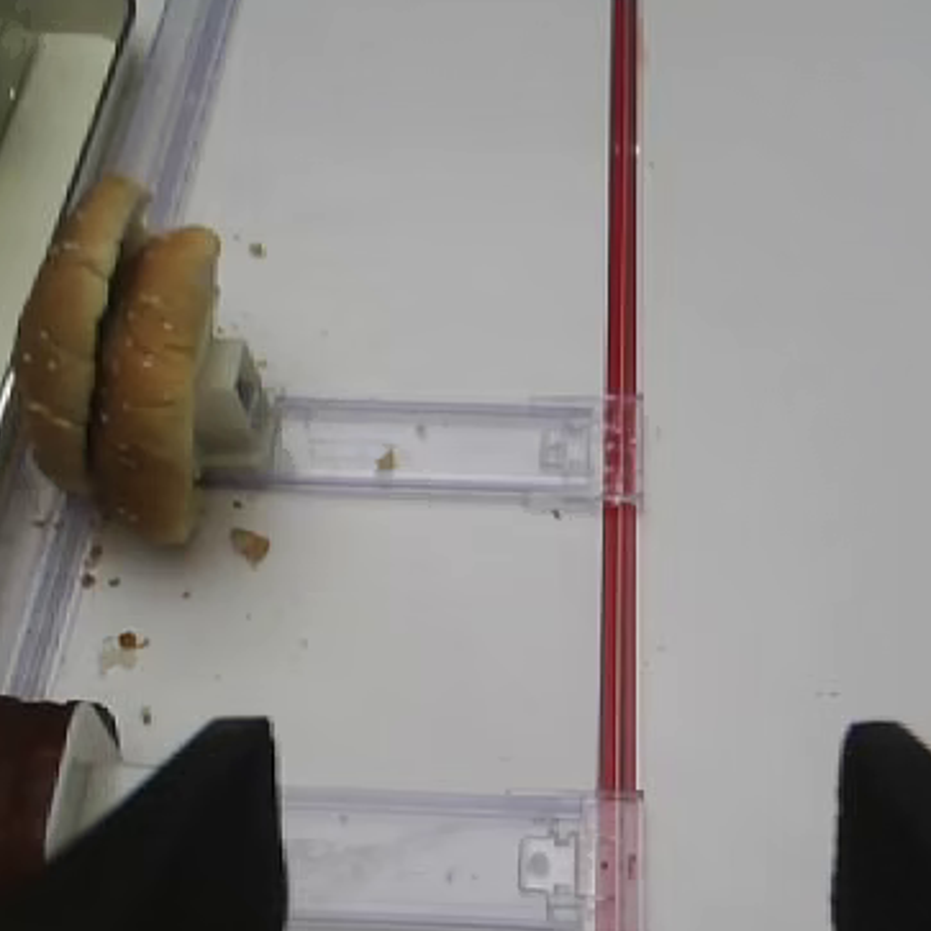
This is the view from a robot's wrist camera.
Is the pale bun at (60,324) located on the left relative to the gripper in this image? Yes.
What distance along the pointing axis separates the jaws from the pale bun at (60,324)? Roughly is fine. Approx. 21 cm.
